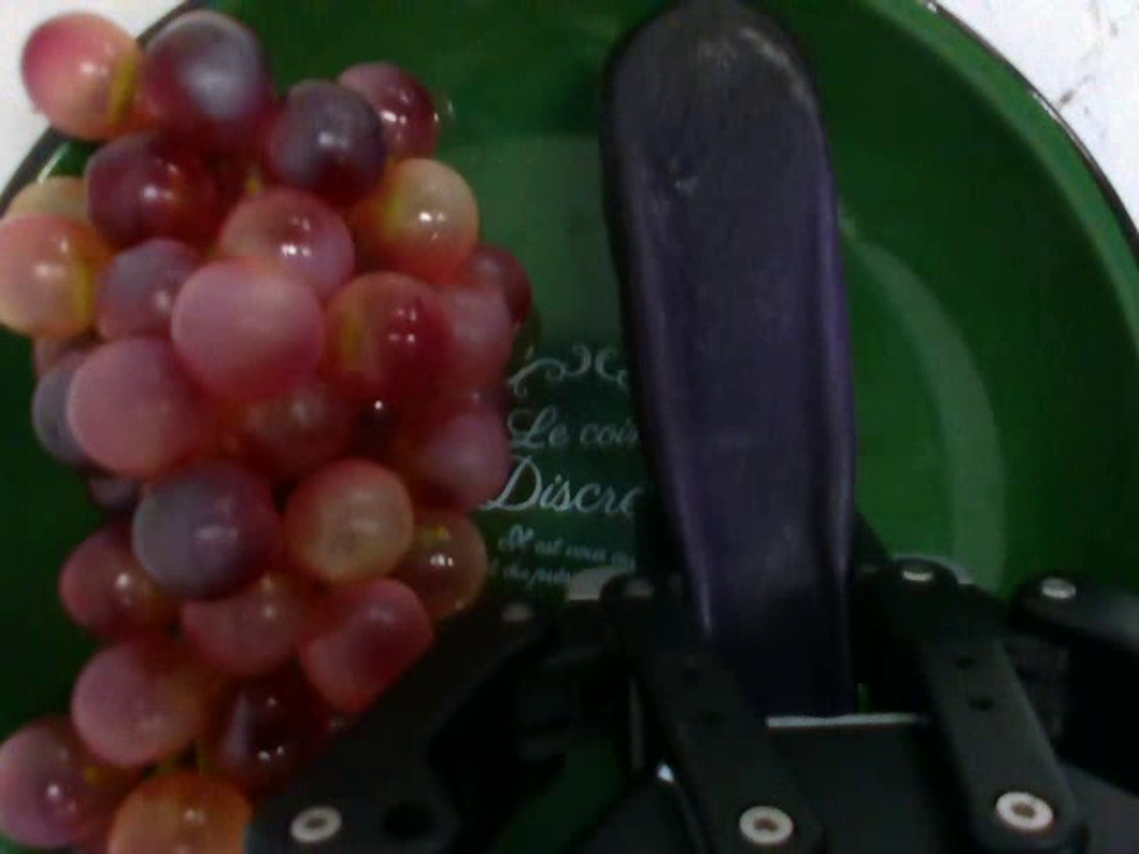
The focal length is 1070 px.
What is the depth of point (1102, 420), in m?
0.186
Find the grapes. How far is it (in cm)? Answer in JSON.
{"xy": [267, 443], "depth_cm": 16.0}
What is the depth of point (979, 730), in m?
0.107
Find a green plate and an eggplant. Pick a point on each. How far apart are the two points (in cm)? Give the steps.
Green plate: at (995, 356), depth ≈ 20.1 cm
Eggplant: at (739, 322), depth ≈ 17.0 cm
Gap across the image ≈ 5.2 cm
Depth gap = 20.1 - 17.0 = 3.1 cm
Straight-line distance = √(gap across the image² + depth gap²) = √(5.2² + 3.1²) = 6.1 cm
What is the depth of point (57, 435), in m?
0.165
